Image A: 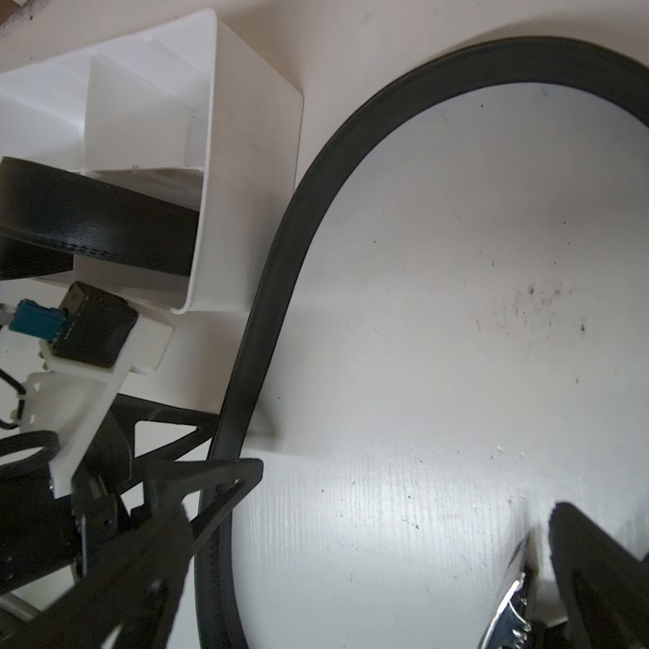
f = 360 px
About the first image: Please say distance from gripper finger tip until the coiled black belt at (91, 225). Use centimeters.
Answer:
19.9 centimetres
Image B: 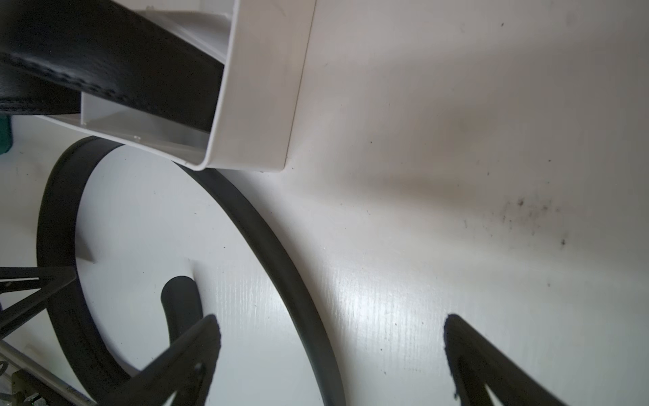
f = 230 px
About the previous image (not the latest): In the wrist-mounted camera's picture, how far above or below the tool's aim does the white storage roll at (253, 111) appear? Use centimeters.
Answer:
9.5 centimetres up
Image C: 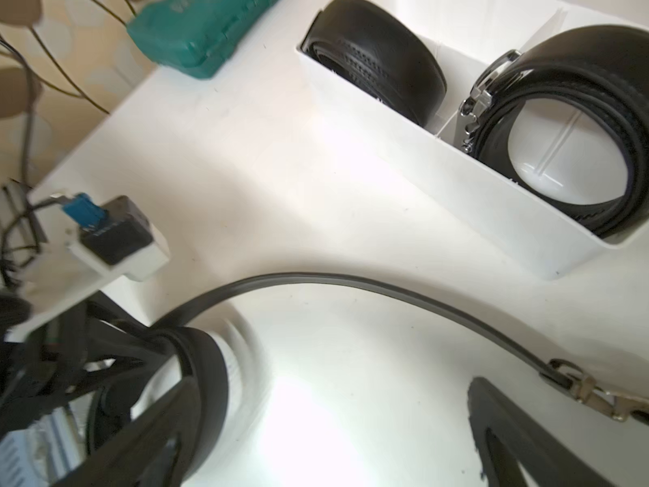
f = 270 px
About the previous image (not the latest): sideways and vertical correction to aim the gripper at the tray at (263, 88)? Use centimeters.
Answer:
4.2 centimetres to the left; 8.3 centimetres up
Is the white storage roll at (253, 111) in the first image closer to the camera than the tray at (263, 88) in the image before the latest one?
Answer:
no
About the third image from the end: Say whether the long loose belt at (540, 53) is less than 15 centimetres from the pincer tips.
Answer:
no
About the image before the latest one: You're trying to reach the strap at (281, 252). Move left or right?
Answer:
left
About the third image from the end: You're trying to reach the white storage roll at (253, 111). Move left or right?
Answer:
left
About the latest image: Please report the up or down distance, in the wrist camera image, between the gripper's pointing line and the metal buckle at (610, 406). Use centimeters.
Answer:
8.3 centimetres down
